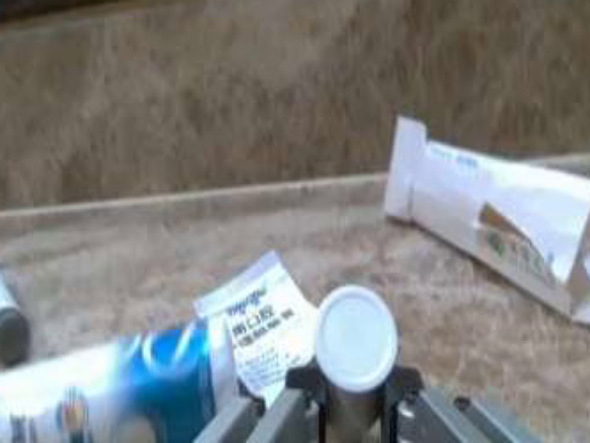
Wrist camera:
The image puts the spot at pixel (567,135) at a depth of 416 millimetres.
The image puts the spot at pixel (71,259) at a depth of 440 millimetres.
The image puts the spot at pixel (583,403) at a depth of 225 millimetres.
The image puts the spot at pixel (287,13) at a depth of 451 millimetres.
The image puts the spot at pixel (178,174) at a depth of 504 millimetres.
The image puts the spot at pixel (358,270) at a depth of 346 millimetres.
